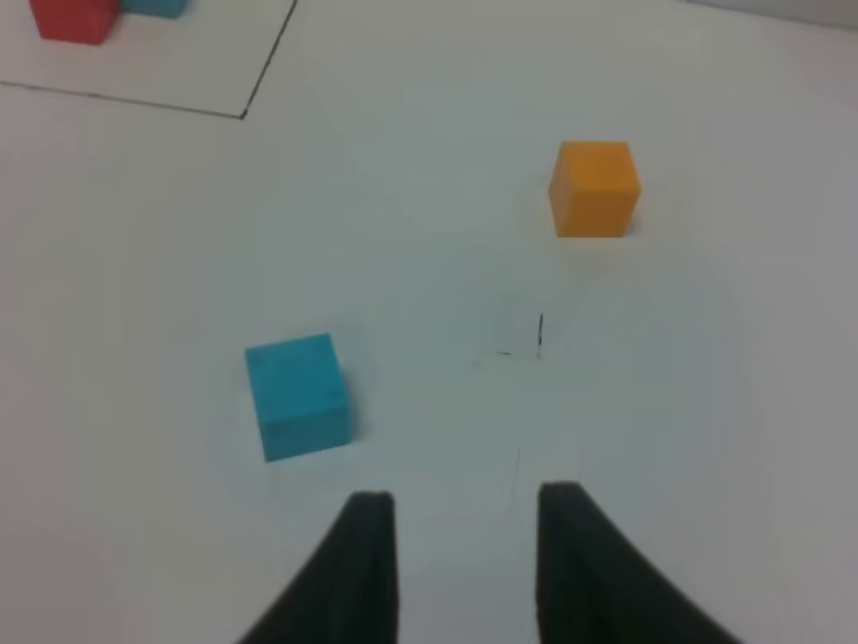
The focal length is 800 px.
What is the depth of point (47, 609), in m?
0.34
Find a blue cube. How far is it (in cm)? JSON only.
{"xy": [298, 395], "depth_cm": 36.1}
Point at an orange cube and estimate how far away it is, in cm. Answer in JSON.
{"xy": [594, 189], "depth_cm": 45.0}
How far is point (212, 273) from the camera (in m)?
0.45
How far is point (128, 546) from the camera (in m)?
0.35
